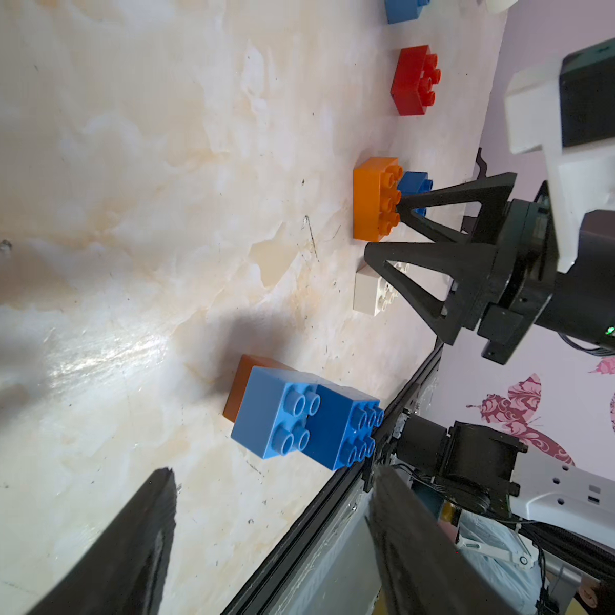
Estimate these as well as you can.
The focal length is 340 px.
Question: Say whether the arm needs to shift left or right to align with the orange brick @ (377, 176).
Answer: Confirmed: right.

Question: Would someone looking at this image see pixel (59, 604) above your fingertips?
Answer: No.

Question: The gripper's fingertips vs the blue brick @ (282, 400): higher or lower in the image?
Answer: In the image, the gripper's fingertips appear lower than the blue brick @ (282, 400).

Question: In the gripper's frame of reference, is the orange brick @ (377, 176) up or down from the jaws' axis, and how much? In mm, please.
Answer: It's 52 mm up.

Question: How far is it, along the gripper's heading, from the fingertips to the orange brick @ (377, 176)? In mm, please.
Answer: About 171 mm along the axis.

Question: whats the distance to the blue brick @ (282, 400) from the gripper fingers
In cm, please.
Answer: It measures 4.5 cm.

